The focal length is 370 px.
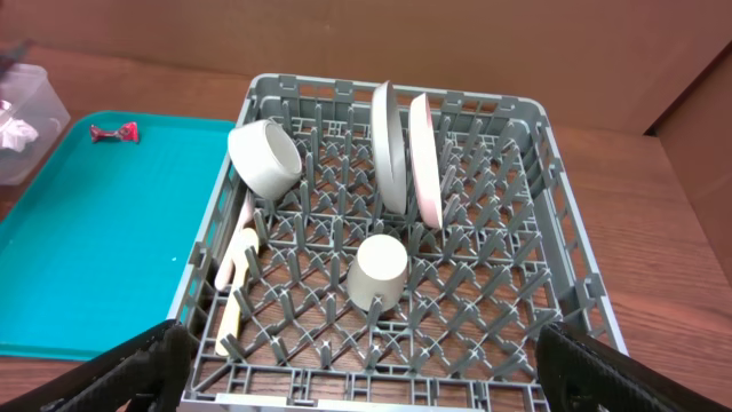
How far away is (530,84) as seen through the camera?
702 mm

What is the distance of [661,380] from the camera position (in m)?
0.063

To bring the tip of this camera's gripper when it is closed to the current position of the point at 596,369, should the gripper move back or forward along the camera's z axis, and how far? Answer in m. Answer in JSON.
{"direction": "back", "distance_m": 0.023}

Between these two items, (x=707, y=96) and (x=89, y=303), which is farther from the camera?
(x=707, y=96)

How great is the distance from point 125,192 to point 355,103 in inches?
15.71

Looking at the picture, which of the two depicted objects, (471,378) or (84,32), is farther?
(84,32)

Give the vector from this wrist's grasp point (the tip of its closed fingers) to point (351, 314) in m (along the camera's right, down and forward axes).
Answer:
(-0.014, 0.110, 0.396)

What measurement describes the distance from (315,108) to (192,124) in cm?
22.3

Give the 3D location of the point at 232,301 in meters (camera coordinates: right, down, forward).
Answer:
(-0.161, 0.120, 0.457)

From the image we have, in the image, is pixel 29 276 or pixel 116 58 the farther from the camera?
pixel 116 58

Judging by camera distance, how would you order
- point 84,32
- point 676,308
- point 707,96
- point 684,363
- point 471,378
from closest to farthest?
point 471,378 < point 684,363 < point 676,308 < point 707,96 < point 84,32

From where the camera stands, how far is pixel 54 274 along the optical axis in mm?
499

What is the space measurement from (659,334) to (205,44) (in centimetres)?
90.5

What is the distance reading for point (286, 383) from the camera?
17.31 inches

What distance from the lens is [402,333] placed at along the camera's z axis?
472 millimetres

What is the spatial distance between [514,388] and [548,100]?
0.539 m

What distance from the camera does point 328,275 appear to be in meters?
0.515

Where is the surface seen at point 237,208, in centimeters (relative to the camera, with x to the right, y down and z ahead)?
(-17.9, 0.6, 52.9)

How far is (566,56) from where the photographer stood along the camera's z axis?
0.651 m

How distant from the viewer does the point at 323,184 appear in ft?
1.971

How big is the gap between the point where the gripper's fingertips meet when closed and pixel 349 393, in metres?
0.389

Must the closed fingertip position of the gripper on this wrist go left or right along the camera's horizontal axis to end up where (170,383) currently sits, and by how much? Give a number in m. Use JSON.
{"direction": "left", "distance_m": 0.045}

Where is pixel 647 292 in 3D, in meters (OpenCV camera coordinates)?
(0.427, 0.131, 0.550)

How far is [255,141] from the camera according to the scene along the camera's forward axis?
1.591 ft

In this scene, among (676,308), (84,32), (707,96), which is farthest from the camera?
(84,32)

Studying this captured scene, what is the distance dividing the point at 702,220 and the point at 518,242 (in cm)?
36.1

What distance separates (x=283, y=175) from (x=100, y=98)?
1.555 ft
